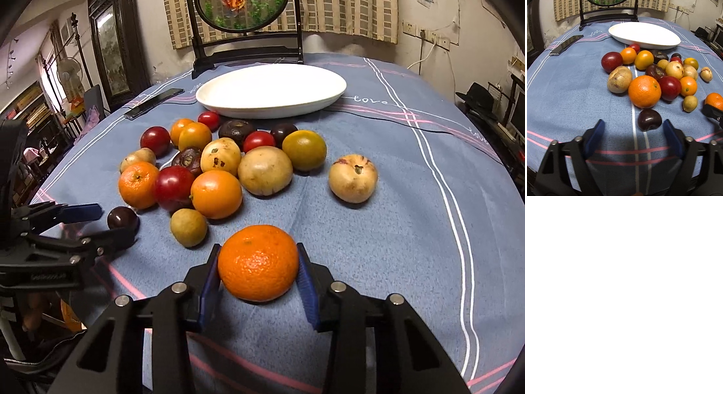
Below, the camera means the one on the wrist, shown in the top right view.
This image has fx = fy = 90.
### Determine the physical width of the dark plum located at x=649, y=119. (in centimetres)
3.0

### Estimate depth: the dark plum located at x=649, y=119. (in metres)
0.105

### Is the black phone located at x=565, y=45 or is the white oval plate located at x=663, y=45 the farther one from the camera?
black phone

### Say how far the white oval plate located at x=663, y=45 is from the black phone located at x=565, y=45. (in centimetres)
33.8

